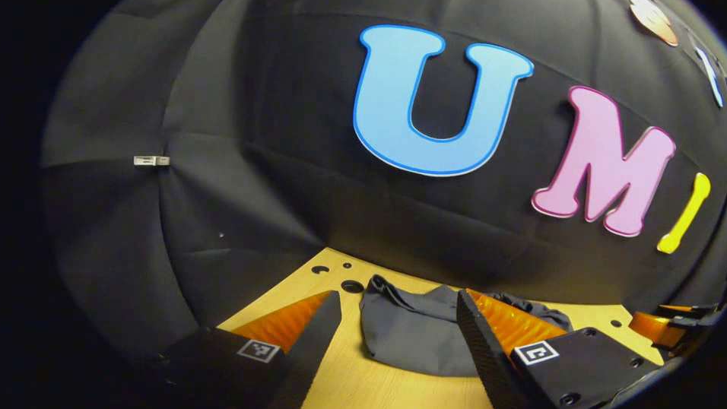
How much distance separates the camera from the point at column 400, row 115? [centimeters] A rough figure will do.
About 41 cm.
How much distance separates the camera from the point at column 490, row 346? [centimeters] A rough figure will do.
About 8 cm.
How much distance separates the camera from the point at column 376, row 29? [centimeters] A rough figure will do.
About 36 cm.
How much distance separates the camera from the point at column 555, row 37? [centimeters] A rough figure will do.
About 24 cm.
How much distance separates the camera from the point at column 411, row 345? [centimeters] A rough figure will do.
About 39 cm.
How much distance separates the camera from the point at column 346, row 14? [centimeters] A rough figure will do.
About 37 cm.
